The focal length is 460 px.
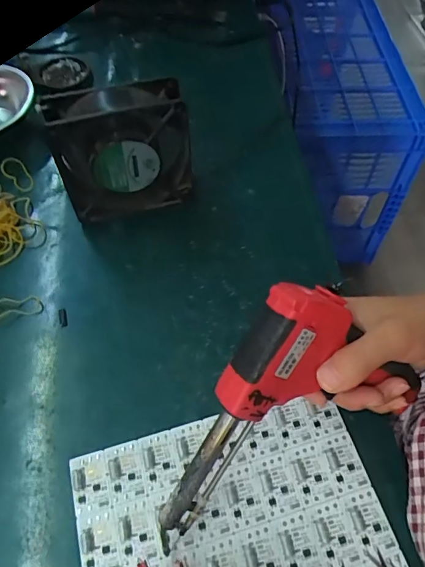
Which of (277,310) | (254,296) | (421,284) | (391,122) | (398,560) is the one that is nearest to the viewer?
(277,310)

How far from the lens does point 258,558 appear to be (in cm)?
30.1

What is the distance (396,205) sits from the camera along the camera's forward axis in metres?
1.05

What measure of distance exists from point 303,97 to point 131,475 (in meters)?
0.86

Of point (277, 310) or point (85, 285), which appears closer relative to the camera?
point (277, 310)

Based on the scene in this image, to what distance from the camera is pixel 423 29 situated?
1984mm

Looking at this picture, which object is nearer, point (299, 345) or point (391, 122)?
point (299, 345)

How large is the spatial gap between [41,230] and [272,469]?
0.31m

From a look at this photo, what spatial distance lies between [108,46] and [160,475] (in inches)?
22.27

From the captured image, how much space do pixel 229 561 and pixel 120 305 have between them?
0.22 metres

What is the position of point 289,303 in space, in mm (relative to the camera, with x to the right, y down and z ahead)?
(44, 11, 257)

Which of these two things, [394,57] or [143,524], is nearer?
[143,524]

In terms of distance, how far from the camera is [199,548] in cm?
30.5

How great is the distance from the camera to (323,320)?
264 millimetres

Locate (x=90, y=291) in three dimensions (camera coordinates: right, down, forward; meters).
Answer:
(-0.112, 0.007, 0.421)

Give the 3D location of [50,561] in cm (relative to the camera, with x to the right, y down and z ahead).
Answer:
(-10.8, 18.6, 30.5)

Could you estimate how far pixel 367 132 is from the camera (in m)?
0.91

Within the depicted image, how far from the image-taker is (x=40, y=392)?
36.7 centimetres

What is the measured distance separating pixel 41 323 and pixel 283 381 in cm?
23.6

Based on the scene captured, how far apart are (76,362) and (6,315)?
0.08 meters

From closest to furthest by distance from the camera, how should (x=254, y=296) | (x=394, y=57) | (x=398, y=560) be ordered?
(x=398, y=560), (x=254, y=296), (x=394, y=57)

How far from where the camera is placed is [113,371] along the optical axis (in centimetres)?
37.8

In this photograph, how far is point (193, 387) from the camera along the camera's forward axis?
36.5 centimetres
